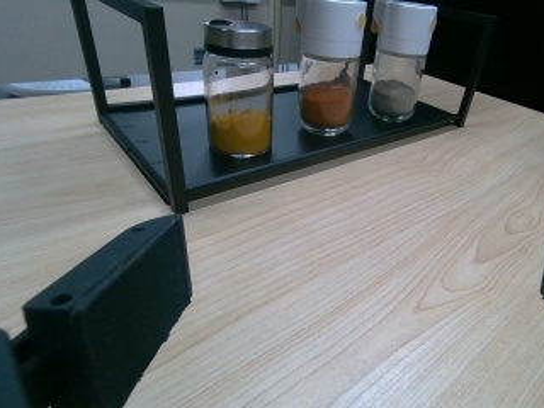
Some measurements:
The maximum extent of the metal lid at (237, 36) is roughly 5.8 centimetres.
